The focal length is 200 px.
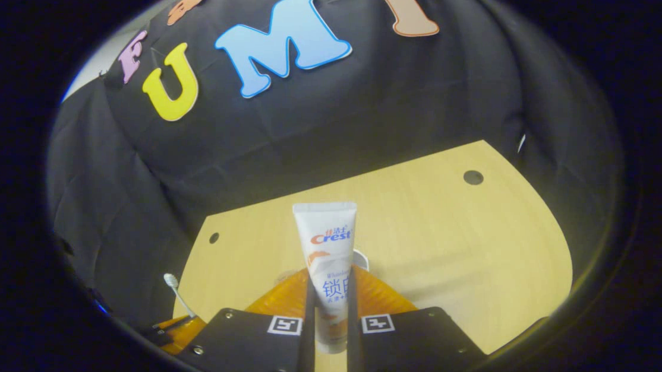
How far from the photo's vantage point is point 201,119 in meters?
0.531

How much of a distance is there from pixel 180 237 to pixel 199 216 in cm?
19.2

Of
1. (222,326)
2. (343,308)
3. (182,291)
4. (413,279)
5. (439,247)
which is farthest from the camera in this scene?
(182,291)

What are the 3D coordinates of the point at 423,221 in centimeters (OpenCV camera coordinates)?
(19.5, 8.2, 37.3)

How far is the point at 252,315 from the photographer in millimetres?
67

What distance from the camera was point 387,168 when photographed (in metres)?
0.573

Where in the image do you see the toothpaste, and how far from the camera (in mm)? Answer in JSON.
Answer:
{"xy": [327, 250], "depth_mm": 113}

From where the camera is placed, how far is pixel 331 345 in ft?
0.379

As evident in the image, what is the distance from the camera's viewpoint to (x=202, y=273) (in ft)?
1.350

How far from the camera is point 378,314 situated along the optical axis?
0.076 metres

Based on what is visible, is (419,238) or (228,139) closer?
(419,238)

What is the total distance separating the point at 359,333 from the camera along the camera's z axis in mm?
58

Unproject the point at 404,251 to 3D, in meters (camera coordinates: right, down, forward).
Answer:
(0.136, 0.134, 0.321)

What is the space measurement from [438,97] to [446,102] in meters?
0.036

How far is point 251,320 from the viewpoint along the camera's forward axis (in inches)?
2.49

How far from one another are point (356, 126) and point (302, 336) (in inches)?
21.42

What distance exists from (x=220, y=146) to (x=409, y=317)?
72.9 cm

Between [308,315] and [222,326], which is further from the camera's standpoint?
[308,315]
